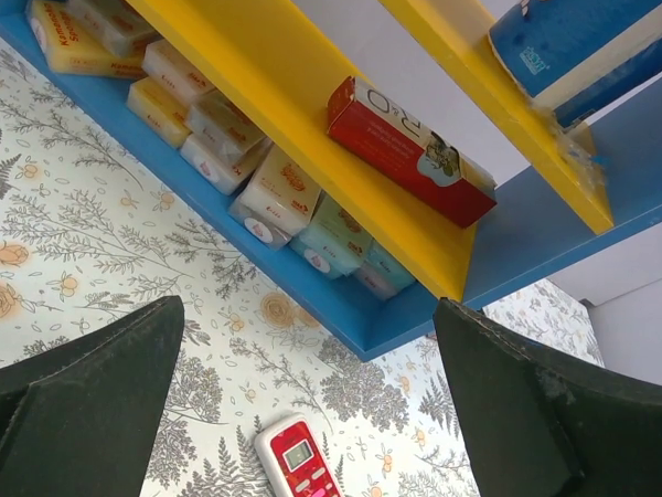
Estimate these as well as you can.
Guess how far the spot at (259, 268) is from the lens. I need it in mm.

451mm.

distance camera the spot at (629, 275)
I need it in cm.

Roughly 92.3cm from the viewpoint.

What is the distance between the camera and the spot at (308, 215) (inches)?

17.2in or so.

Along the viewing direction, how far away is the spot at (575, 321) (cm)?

About 88.8cm.

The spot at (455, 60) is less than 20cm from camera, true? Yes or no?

No.

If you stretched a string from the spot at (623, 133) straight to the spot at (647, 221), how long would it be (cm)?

13.2cm

